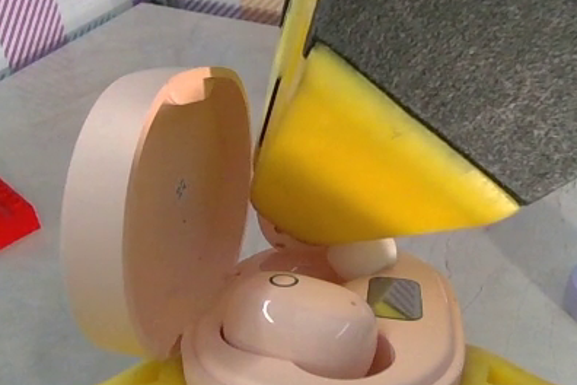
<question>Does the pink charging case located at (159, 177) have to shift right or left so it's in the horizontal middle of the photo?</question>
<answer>right</answer>
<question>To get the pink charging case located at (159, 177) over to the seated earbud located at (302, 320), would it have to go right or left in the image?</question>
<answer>right</answer>
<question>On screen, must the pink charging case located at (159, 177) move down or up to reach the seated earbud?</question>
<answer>down</answer>
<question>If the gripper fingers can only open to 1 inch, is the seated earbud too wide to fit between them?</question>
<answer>no</answer>
